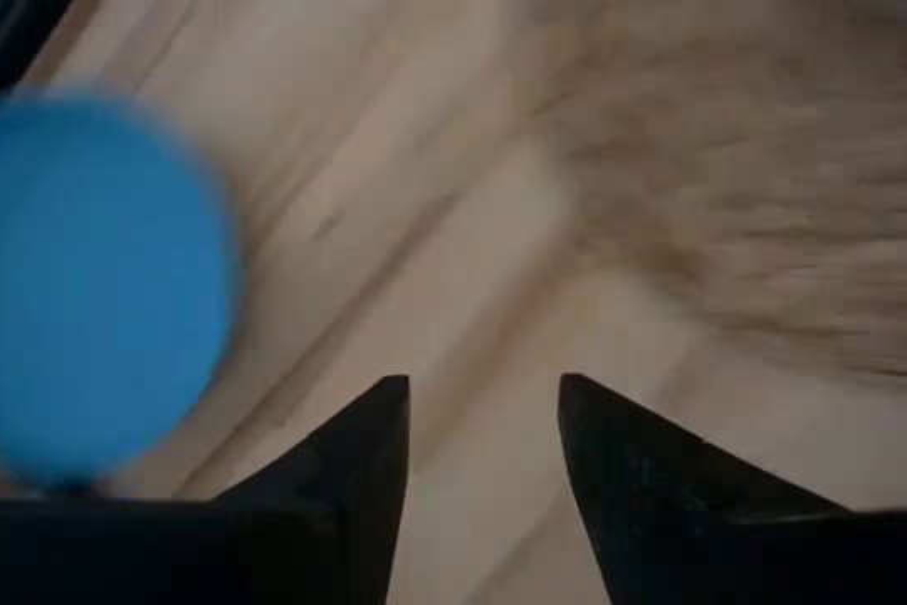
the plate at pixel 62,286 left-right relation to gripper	Left
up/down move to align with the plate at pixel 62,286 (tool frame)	Down by 3.8 centimeters
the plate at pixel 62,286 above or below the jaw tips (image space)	Above
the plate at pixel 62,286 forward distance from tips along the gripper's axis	19.4 centimeters
